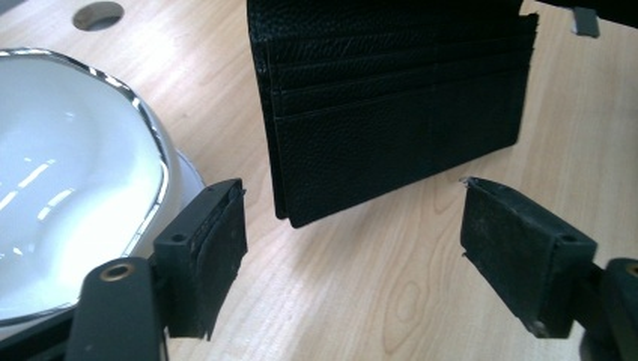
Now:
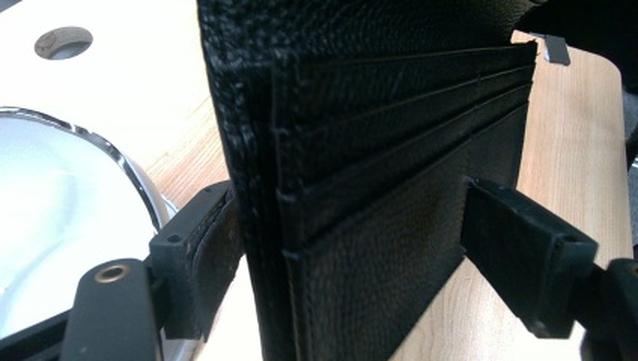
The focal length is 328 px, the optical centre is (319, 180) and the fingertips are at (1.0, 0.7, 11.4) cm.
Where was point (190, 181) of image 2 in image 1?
[205, 140]
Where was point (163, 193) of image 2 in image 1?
[179, 149]
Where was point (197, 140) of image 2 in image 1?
[214, 103]
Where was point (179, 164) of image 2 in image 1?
[196, 125]
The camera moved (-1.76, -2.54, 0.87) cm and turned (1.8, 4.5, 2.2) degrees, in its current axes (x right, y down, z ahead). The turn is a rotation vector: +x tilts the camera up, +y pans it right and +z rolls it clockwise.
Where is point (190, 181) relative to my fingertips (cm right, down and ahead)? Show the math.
Match in image 1: (205, 140)
Lens distortion: small
Without the rotation = (205, 140) rotated by (-1.8, -4.5, -2.2) degrees = (174, 154)
Parallax in y = 154 - 181 = -27 px
Pixels from centre = 154 - 180 = -26 px
Depth = (focal length · move down - pixels from centre · move ahead) / parallax = (328 · (-2.54) - (-26) · 0.87) / (-27) = (-833.12 - (-22.62)) / (-27) = -810.5 / (-27) = 30.0 cm
Right of the camera = (x - centre x) · depth / focal length = (190 - 319) · 30.0 / 328 = -11.8 cm
Down from the camera = (y - centre y) · depth / focal length = (181 - 180) · 30.0 / 328 = 0.1 cm
Offset = (right, down, depth) - fingertips = (-11.8, 0.1, 30.0) - (1.0, 0.7, 11.4) = (-12.8, -0.6, 18.6) cm
Between the fingers? no
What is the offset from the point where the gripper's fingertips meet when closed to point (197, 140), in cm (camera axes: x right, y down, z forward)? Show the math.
Match in image 1: (214, 103)
Lens distortion: small
Without the rotation = (214, 103) rotated by (-1.8, -4.5, -2.2) degrees = (183, 116)
Parallax in y = 116 - 140 = -24 px
Pixels from centre = 116 - 180 = -64 px
Depth = (focal length · move down - pixels from centre · move ahead) / parallax = (328 · (-2.54) - (-64) · 0.87) / (-24) = (-833.12 - (-55.68)) / (-24) = -777.44 / (-24) = 32.4 cm
Right of the camera = (x - centre x) · depth / focal length = (197 - 319) · 32.4 / 328 = -12.1 cm
Down from the camera = (y - centre y) · depth / focal length = (140 - 180) · 32.4 / 328 = -4.0 cm
Offset = (right, down, depth) - fingertips = (-12.1, -4.0, 32.4) - (1.0, 0.7, 11.4) = (-13.1, -4.7, 21.0) cm
Between the fingers? no
